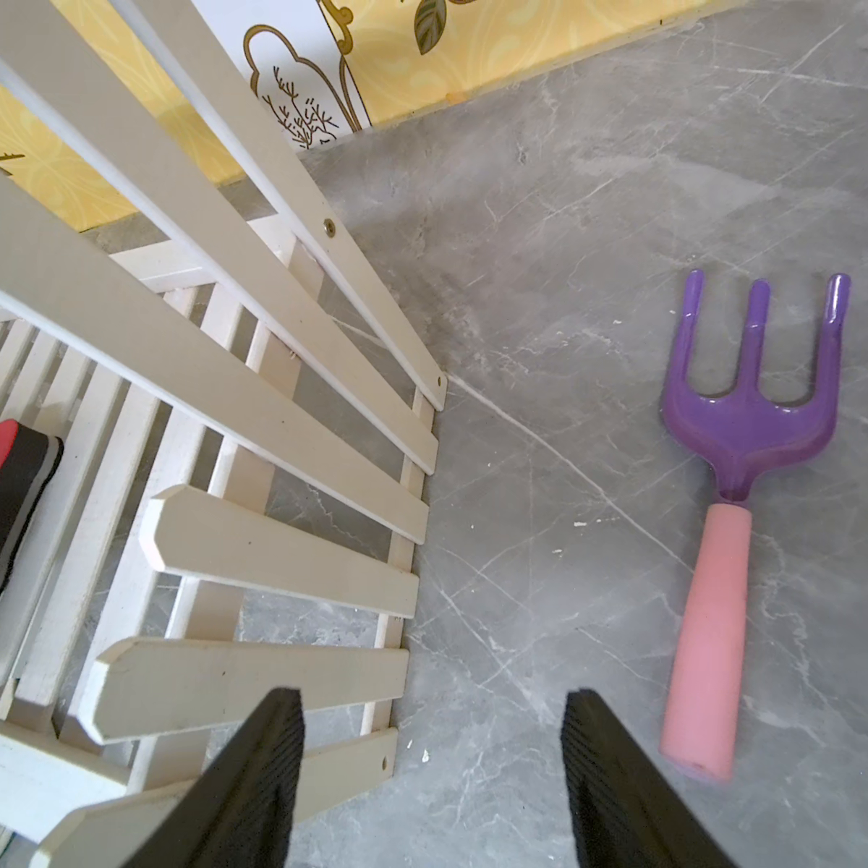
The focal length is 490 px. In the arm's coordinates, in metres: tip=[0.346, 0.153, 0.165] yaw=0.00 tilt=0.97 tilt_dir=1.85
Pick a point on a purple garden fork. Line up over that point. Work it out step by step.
Purple garden fork: pixel (752, 435)
Where the gripper would land: (551, 701)
Offset right in the picture ≈ 0.106 m
Offset up in the picture ≈ 0.106 m
Picture right, in the arm's axes = (cos(yaw), sin(yaw)) = (cos(0.00), sin(0.00)) = (1.000, 0.000)
Picture up, in the arm's axes = (-sin(yaw), cos(yaw)) = (0.000, 1.000)
Move = offset right × picture right + offset up × picture up = 0.106 × (1.000, 0.000) + 0.106 × (0.000, 1.000) = (0.106, 0.106) m
Goal = tip + move = (0.346, 0.153) + (0.106, 0.106) = (0.452, 0.259) m
Distance to move = √(0.106² + 0.106²) = 0.150 m
Lined up to begin with (within 0.02 m)? 0.150 ≥ 0.02, so no
